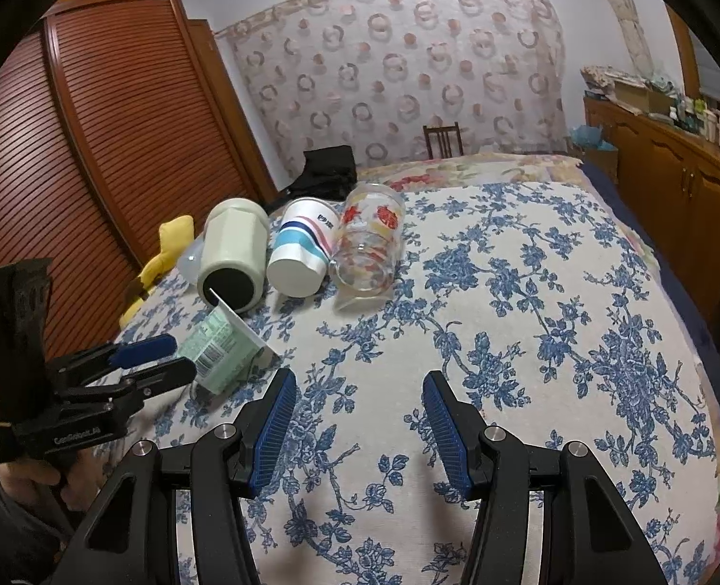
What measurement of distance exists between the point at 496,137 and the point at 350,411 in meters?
2.071

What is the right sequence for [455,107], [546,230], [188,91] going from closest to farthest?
1. [546,230]
2. [188,91]
3. [455,107]

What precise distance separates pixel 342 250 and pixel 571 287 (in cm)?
18.7

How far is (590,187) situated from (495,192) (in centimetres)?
81.7

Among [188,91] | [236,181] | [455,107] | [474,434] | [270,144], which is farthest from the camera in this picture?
[270,144]

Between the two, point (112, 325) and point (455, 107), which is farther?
point (455, 107)

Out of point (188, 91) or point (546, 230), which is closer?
point (546, 230)

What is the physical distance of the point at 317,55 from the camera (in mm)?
1529

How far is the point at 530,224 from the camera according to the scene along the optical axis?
10.27 inches

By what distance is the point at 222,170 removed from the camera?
1.140 meters

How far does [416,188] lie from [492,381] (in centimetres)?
105.8

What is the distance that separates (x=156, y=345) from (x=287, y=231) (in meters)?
0.155

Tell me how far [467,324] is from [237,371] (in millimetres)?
175

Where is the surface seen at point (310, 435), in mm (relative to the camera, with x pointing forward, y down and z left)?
(166, 88, 31)

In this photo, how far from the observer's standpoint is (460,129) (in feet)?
5.545

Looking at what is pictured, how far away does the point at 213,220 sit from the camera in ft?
1.023

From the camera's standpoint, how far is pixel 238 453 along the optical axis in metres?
0.070

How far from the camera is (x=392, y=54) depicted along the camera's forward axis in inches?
56.97

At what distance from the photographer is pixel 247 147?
140.3cm

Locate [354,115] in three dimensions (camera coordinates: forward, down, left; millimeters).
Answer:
(1802, -1238, 36)

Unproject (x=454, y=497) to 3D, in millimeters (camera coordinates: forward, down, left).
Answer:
(115, 101, -47)

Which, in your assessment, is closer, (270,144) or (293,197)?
(293,197)

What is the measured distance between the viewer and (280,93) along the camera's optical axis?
1761mm
